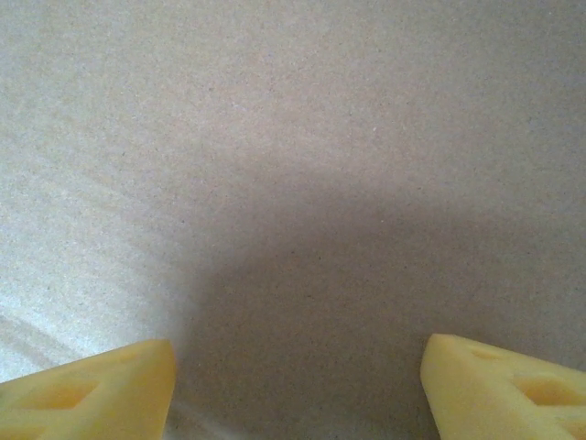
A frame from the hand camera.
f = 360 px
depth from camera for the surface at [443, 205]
about 0.099 metres

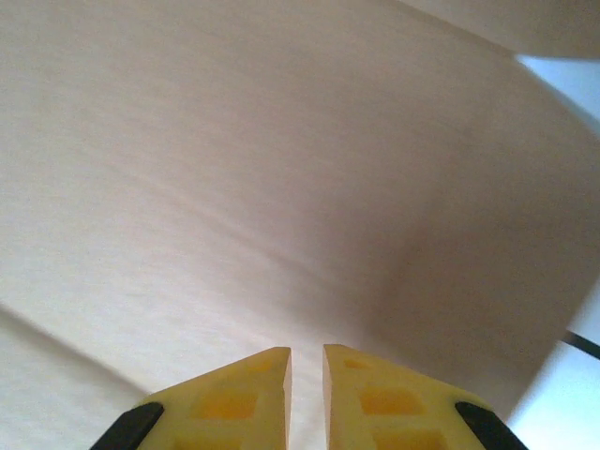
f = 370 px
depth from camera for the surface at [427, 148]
about 0.119 metres

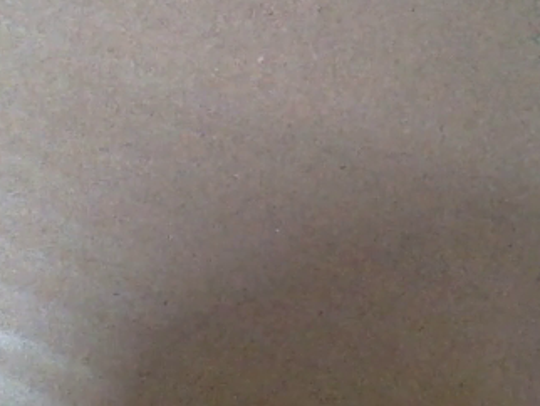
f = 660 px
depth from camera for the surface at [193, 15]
about 0.106 metres

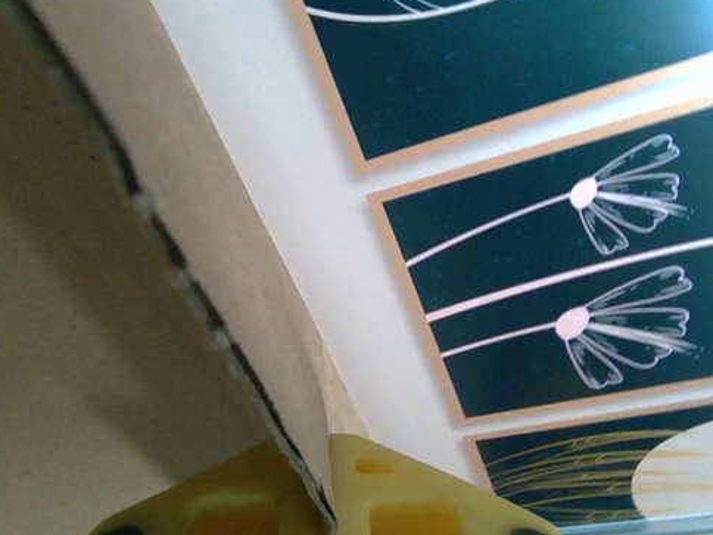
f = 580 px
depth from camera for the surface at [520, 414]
about 0.683 metres

